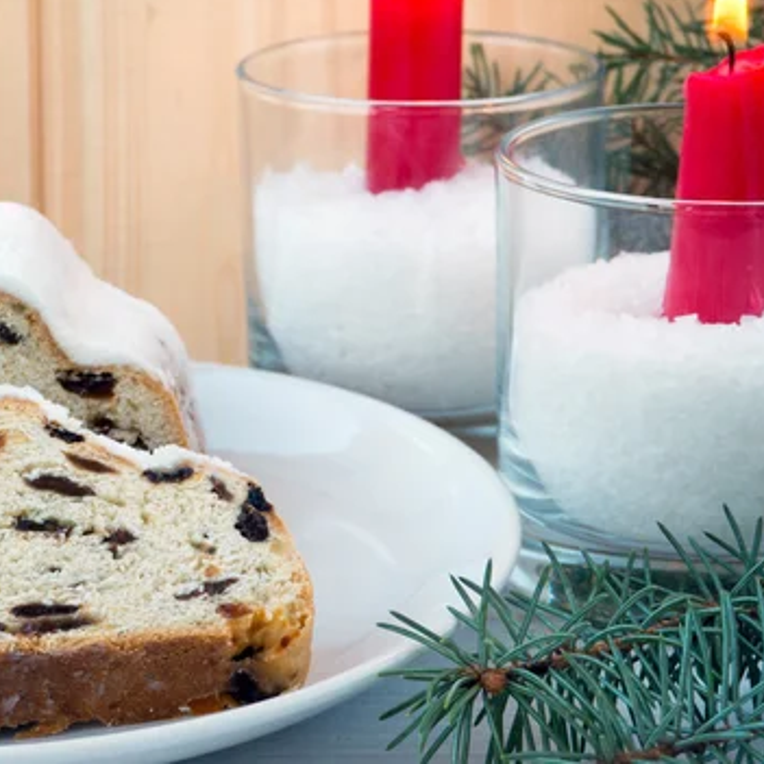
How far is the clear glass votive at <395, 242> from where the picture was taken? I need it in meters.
0.648 m
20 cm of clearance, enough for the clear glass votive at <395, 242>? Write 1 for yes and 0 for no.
1
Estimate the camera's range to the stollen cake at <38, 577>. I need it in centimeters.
52.9 cm
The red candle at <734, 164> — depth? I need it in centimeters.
55.0 cm
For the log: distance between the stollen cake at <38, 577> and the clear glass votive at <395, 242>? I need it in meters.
0.157 m
